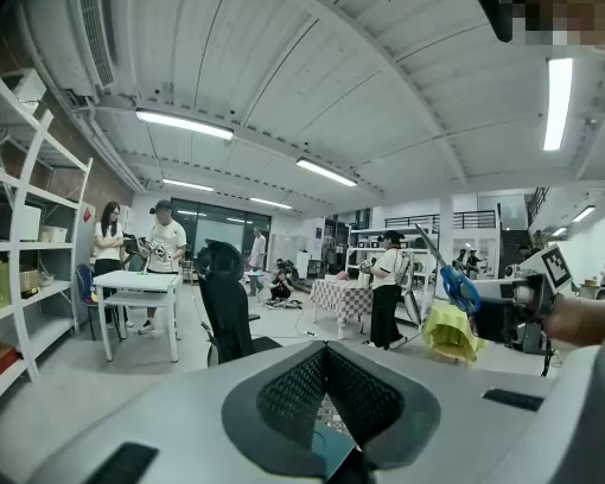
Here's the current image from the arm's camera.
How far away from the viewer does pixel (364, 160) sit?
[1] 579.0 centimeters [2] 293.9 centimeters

[2] 293.9 centimeters

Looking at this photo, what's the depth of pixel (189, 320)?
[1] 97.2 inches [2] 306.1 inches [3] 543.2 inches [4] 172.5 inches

[1] 97.2 inches

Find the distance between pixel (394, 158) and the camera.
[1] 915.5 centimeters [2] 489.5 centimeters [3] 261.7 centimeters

[3] 261.7 centimeters

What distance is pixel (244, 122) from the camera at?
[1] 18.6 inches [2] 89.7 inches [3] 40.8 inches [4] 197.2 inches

[2] 89.7 inches

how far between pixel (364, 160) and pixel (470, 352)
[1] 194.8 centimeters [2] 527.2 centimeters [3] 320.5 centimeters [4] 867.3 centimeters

[3] 320.5 centimeters

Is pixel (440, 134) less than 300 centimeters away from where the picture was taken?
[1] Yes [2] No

[1] Yes

